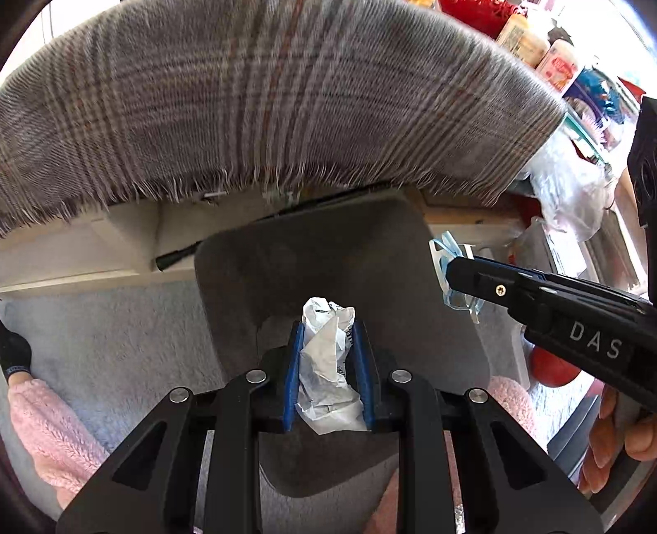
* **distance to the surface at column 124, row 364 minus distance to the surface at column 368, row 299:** 109 mm
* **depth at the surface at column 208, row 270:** 159 mm
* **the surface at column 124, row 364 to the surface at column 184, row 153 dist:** 360 mm
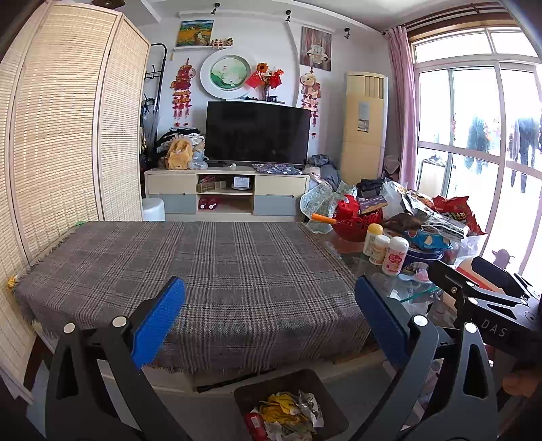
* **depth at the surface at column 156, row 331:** 78 mm
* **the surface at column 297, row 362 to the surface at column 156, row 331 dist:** 439 mm
